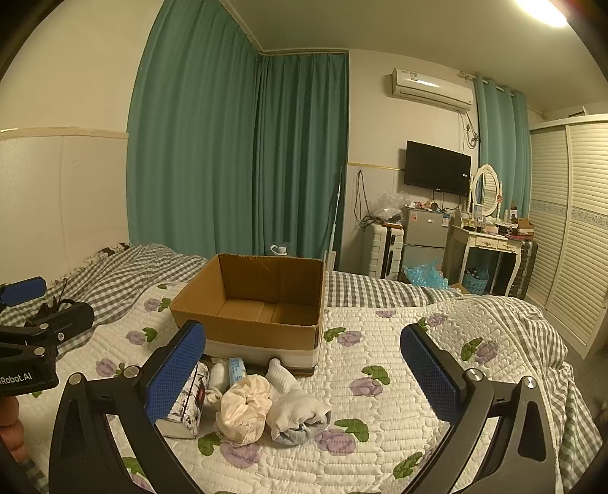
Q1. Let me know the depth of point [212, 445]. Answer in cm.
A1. 18 centimetres.

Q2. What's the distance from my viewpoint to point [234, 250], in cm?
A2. 199 centimetres.

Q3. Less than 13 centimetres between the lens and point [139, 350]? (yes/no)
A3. No.

